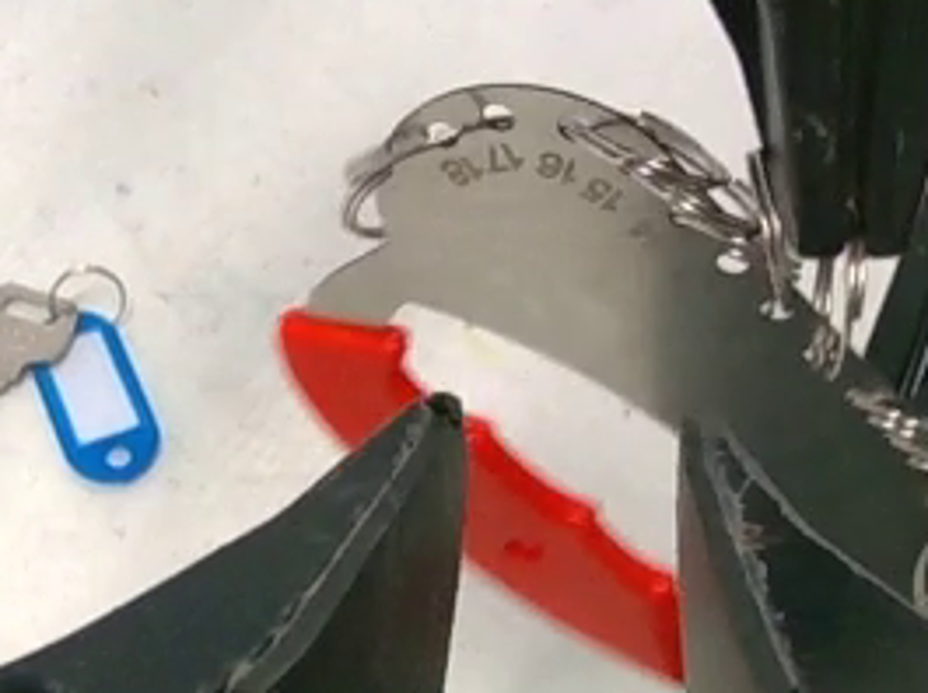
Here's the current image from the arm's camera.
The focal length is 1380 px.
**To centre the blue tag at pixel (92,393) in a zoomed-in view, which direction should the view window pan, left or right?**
left

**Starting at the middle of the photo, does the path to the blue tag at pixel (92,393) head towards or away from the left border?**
towards

